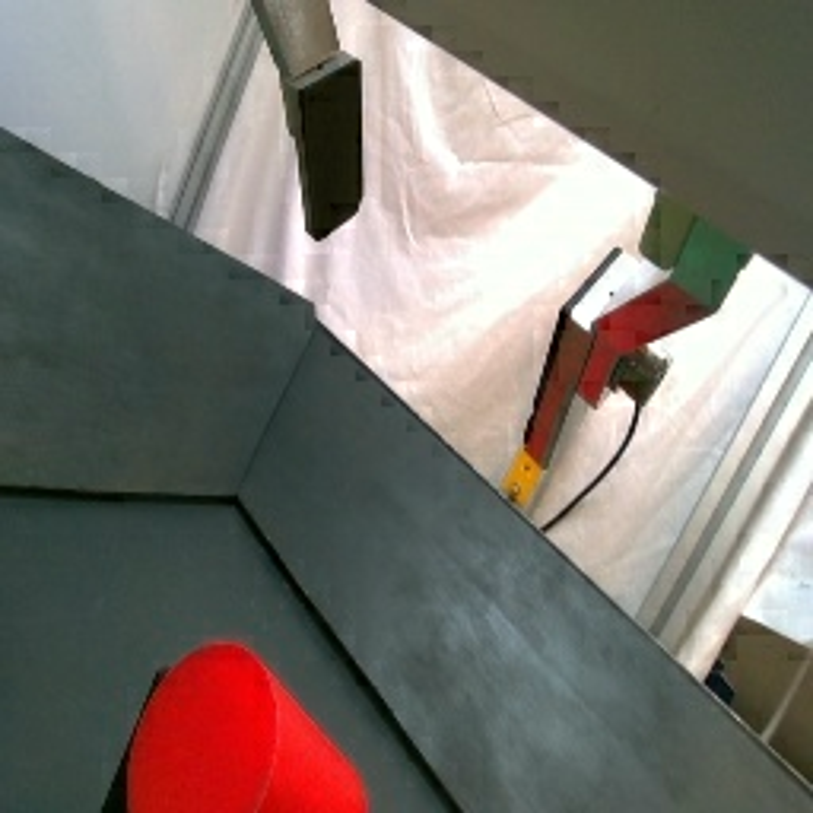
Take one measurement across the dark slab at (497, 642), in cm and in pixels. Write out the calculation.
Real size ~ 19.3 cm
Edge pixels: (410, 734), (570, 566)
Size in pixels = sqrt((570 - 410)**2 + (734 - 566)**2) = 232 px
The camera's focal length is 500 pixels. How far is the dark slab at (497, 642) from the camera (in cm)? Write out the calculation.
Distance from the camera = focal length * real size / size in pixels = 500 * 19.3 / 232 = 41.6 cm
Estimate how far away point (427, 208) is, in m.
0.751
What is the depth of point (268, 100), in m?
0.922
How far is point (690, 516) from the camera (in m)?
0.507
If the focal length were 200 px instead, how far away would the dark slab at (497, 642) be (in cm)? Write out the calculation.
Distance from the camera = focal length * real size / size in pixels = 200 * 19.3 / 232 = 16.6 cm
